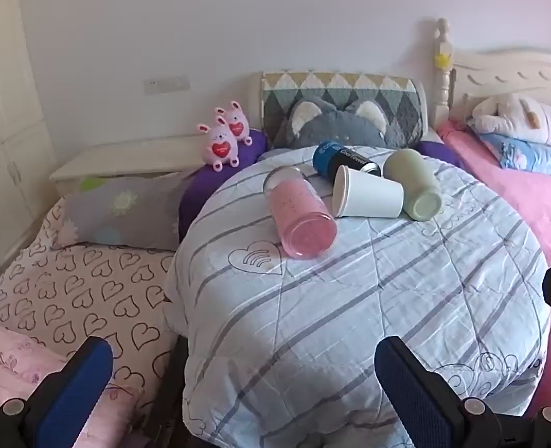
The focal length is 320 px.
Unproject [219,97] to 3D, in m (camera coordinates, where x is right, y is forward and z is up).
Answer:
(-0.257, 1.446, 0.622)

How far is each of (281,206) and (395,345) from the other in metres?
0.293

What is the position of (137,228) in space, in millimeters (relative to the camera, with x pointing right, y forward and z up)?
(-499, 1079, -13)

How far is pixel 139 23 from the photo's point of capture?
1.240 metres

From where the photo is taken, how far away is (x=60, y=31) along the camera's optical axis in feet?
4.078

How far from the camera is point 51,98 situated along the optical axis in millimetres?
1495

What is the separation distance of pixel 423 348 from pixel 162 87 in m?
1.602

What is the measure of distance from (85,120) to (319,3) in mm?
1434

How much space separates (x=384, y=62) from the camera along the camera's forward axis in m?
1.234

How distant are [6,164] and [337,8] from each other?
189.4cm

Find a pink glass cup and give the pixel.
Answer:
[300,216]

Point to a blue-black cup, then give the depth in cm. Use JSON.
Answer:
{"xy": [344, 157], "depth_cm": 49.3}

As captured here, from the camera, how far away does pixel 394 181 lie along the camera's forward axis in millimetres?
435

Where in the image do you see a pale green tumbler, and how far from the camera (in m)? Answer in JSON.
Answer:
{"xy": [413, 185], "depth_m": 0.423}

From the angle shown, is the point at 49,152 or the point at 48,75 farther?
the point at 49,152

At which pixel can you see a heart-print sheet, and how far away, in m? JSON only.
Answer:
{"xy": [74, 290], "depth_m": 0.919}

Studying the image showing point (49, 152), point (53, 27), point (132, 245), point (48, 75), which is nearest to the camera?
point (132, 245)

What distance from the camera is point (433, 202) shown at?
41.9cm

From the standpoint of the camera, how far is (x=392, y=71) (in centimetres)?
124.8

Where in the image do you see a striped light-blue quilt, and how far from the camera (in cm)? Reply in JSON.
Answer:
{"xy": [352, 300], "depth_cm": 31.8}

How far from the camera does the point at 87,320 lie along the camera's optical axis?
2.675ft

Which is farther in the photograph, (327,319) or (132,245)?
(132,245)

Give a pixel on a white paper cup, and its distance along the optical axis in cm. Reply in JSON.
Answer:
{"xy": [367, 193], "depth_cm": 41.6}
